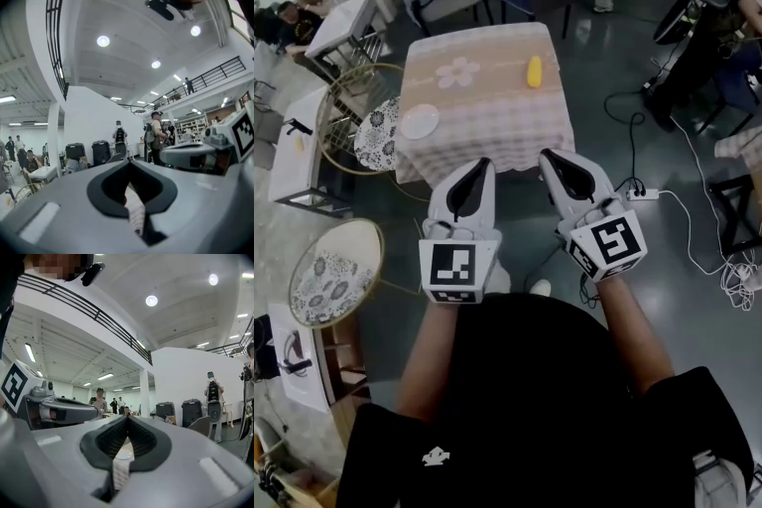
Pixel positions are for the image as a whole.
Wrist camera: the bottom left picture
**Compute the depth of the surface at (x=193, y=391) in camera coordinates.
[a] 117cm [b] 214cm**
[b]

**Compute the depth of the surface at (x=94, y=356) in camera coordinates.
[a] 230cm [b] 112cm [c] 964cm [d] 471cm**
[a]

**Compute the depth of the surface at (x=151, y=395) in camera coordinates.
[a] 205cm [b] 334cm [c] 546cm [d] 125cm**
[c]

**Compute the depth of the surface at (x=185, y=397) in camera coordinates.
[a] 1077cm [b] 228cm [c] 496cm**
[b]

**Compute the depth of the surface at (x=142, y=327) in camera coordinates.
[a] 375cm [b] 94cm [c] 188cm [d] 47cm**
[a]

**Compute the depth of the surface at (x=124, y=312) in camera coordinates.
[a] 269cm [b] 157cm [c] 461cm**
[a]

